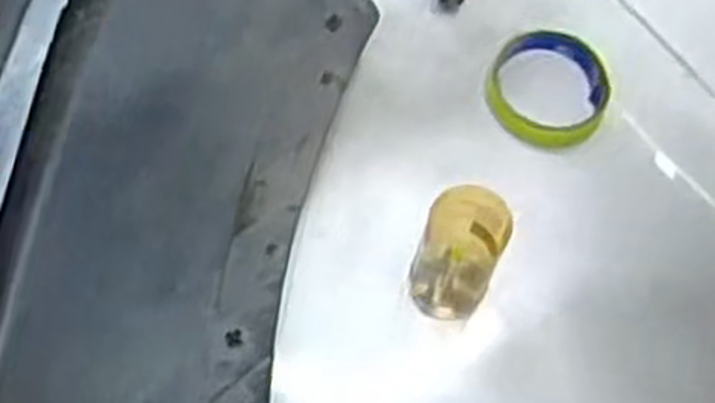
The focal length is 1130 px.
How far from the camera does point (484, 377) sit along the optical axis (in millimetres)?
729

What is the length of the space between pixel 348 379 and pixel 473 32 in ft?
0.941

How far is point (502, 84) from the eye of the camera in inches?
32.09

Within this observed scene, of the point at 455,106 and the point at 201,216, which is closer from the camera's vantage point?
the point at 201,216

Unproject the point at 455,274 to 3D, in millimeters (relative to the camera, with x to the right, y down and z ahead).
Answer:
(63, 48, 744)

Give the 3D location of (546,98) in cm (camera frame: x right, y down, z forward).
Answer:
(13.3, -7.3, 81.4)

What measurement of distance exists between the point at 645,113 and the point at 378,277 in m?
0.240

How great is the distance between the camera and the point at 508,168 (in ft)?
2.657

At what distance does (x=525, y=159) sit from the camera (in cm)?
81.5

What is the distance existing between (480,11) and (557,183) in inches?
5.79

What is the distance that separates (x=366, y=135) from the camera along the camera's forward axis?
806 mm

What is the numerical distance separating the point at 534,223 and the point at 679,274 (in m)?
0.101

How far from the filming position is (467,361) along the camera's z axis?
2.408ft

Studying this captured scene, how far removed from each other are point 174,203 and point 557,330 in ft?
0.865

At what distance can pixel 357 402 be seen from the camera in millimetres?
712

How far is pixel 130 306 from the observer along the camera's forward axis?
69.6cm

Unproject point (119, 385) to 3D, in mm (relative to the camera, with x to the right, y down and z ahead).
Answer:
(-144, 111, 676)

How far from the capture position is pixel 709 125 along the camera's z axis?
0.832m

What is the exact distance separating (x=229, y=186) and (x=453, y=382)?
19.1 cm

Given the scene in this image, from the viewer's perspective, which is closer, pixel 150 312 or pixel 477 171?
pixel 150 312
